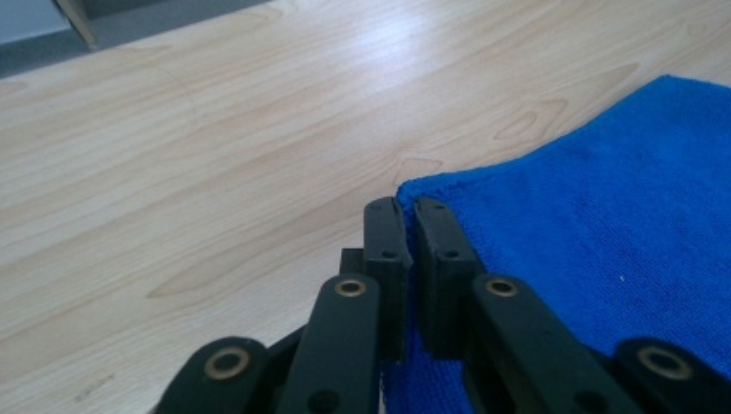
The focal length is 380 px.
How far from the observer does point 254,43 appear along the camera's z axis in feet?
0.837

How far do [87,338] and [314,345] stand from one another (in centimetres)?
14.8

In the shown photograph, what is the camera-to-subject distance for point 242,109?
0.731 ft

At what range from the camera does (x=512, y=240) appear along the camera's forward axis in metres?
0.177

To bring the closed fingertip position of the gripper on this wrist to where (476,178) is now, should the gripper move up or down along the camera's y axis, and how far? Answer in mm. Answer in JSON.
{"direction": "up", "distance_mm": 22}

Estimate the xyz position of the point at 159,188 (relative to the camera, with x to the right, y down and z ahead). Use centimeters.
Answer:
(-10.7, -0.9, 19.2)

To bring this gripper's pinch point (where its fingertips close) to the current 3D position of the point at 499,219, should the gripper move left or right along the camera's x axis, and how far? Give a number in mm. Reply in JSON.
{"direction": "right", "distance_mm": 55}

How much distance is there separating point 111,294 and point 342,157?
4.97 inches

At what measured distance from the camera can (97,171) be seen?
0.197 m

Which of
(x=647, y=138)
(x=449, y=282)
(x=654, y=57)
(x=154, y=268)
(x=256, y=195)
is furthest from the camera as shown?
(x=654, y=57)

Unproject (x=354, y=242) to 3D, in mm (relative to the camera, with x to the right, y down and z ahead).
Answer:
(-6, 17, 180)

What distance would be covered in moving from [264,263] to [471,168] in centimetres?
11.9

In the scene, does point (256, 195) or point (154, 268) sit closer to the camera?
point (154, 268)

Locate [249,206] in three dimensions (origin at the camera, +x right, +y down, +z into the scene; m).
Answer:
(-0.059, -0.001, 0.189)

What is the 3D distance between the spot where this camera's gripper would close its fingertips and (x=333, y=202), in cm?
8.3

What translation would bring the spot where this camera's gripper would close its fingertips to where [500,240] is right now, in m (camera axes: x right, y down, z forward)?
(0.054, 0.008, 0.063)

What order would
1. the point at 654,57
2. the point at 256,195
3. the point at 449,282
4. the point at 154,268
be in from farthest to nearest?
the point at 654,57 → the point at 256,195 → the point at 154,268 → the point at 449,282

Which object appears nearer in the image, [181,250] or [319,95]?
[181,250]

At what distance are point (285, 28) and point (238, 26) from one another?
33mm

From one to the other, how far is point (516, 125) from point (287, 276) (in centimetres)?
15.8

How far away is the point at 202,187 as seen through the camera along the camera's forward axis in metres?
0.194

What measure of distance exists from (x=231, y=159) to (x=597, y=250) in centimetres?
19.1

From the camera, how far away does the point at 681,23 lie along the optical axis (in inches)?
11.15

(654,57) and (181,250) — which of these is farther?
(654,57)

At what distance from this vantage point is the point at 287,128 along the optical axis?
216mm

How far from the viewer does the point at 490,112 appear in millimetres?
228

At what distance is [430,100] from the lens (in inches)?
9.11
